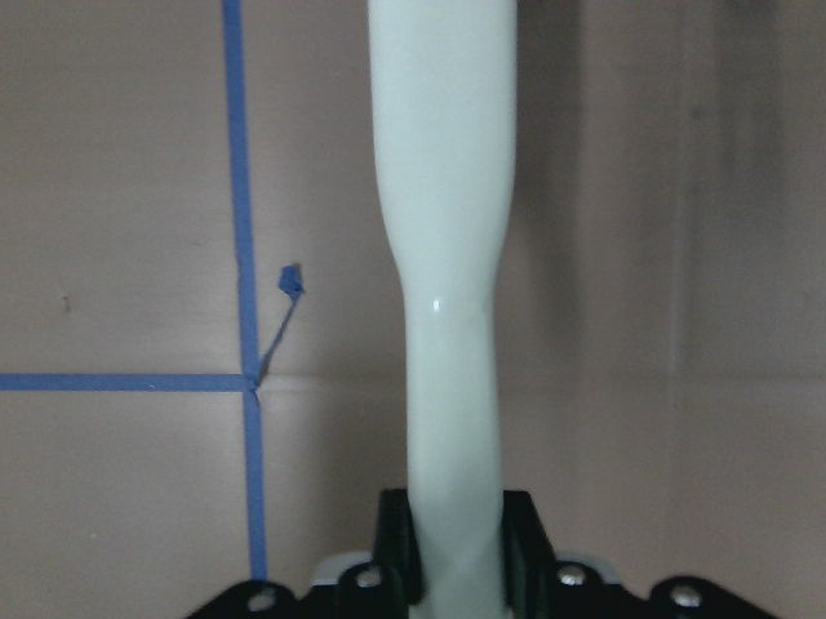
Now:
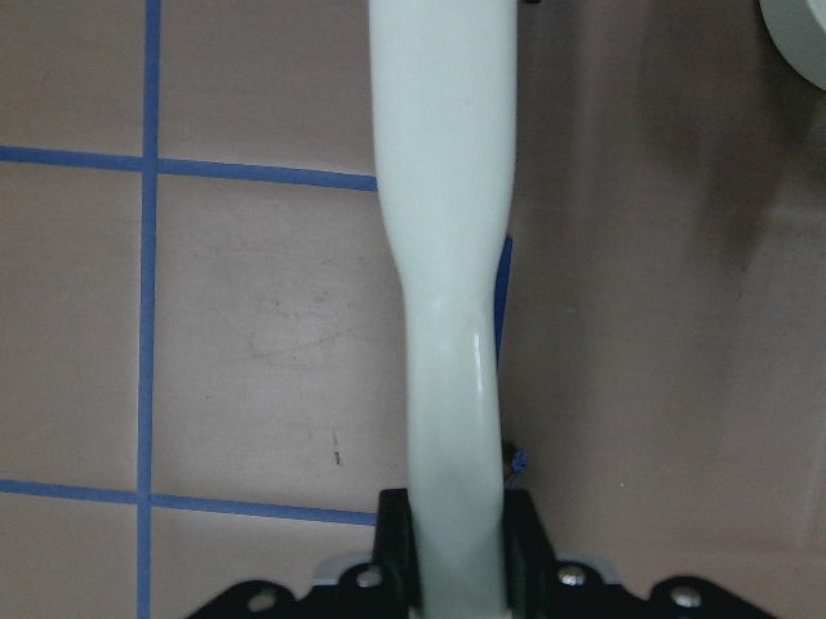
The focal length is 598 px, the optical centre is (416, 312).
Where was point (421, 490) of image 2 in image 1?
moved
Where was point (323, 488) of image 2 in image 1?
[144, 349]
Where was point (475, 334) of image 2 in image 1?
moved
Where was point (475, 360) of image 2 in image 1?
moved
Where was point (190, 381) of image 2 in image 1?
out of view
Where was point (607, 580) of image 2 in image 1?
on the gripper
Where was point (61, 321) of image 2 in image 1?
out of view
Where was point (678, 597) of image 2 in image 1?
on the gripper
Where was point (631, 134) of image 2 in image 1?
out of view
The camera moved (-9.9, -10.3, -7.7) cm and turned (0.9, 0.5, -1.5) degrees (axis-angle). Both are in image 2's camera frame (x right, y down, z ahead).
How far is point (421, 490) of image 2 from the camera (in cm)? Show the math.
In image 1: it moved, so can't triangulate
Depth by eye ≈ 14.7 cm
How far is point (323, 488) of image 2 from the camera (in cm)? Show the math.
In image 1: (144, 349)
Lens distortion: small
With the camera's turn undone = (144, 349) rotated by (-0.9, -0.5, 1.5) degrees = (136, 351)
Shift in x = 136 − 323 = -187 px
Pixels from centre = 136 − 416 = -280 px
Depth = (focal length × move right − pixels from centre × move ahead) ÷ shift = (598 × (-9.9) − (-280) × (-7.7)) ÷ (-187) = (-5920.2 − 2156) ÷ (-187) = -8076.2 ÷ (-187) = 43.2 cm
